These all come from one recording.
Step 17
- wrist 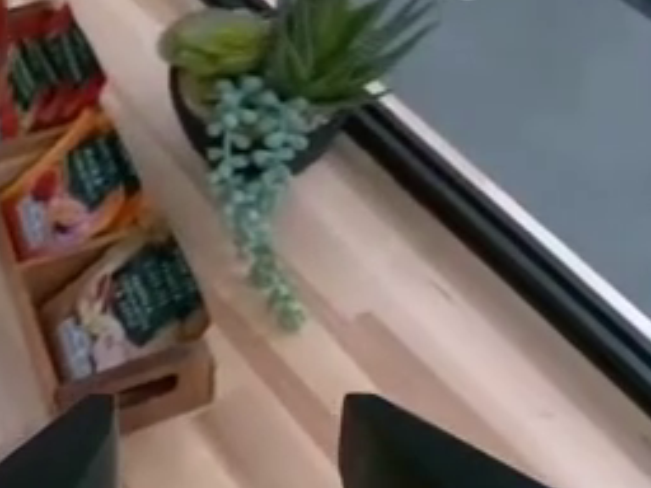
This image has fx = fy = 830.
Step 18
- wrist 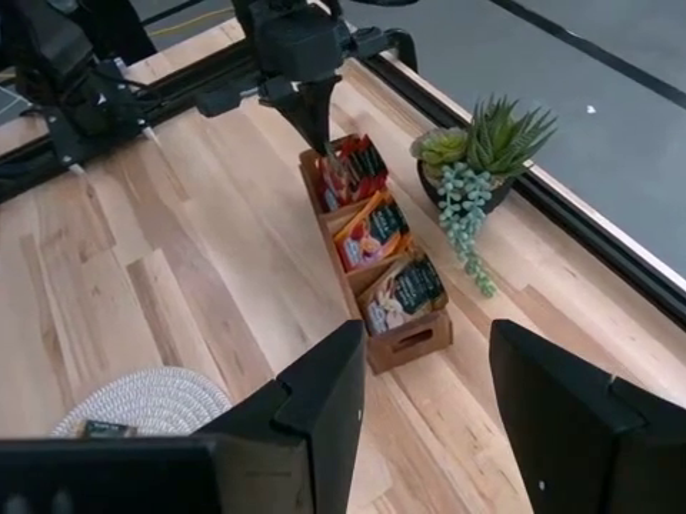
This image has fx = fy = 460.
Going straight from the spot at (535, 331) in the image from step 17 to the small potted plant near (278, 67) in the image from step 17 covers 19 cm.
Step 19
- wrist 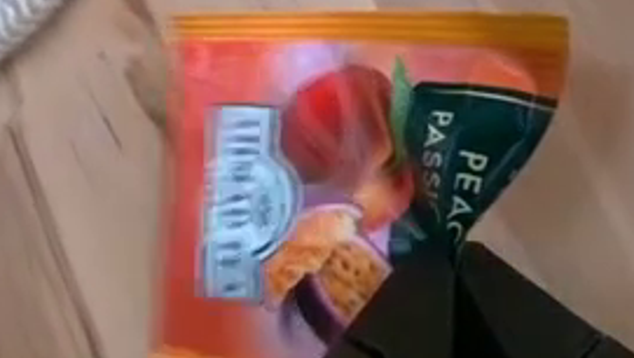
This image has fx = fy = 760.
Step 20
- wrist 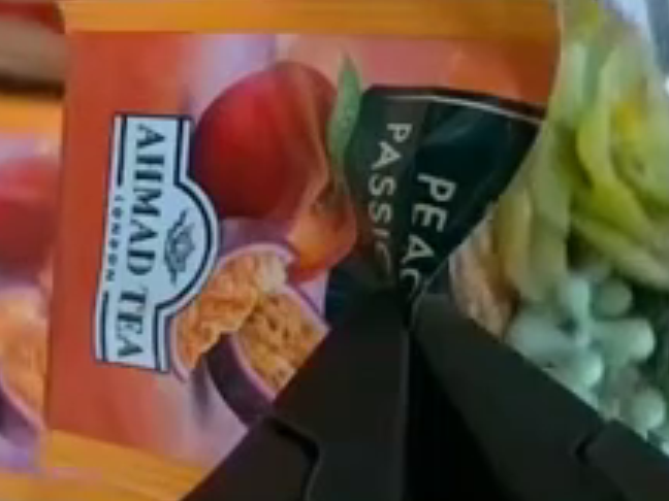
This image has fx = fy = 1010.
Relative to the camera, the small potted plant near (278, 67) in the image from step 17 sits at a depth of 41 cm.
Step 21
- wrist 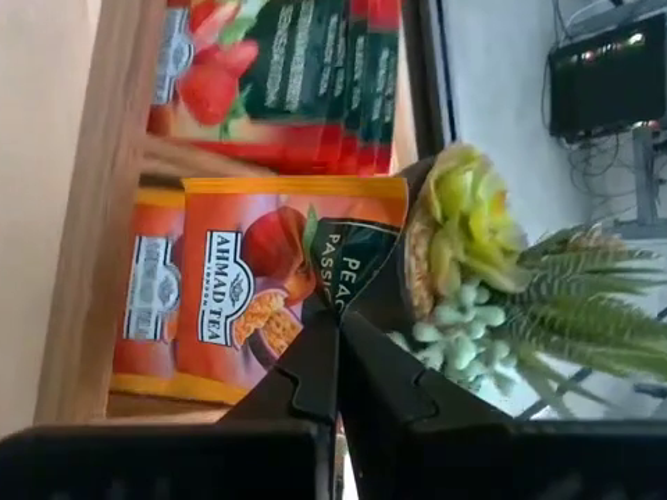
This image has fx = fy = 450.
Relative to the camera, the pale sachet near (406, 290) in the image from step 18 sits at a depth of 40 cm.
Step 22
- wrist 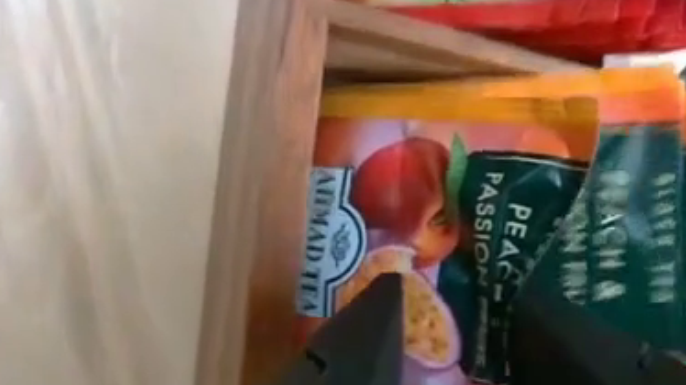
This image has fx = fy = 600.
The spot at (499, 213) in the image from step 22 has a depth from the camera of 11 cm.
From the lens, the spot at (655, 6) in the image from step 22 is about 11 cm away.
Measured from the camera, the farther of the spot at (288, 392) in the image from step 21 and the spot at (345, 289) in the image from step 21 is the spot at (345, 289) in the image from step 21.
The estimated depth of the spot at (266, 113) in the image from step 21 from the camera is 14 cm.
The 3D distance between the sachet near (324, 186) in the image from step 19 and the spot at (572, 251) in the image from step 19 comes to 4 cm.
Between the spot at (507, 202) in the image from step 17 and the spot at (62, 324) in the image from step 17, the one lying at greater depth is the spot at (507, 202) in the image from step 17.
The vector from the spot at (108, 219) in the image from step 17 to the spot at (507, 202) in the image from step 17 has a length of 23 cm.
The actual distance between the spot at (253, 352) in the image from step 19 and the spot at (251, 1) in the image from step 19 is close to 6 cm.
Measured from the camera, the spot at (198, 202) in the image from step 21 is 13 cm away.
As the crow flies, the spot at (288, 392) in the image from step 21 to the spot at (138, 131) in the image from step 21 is 10 cm.
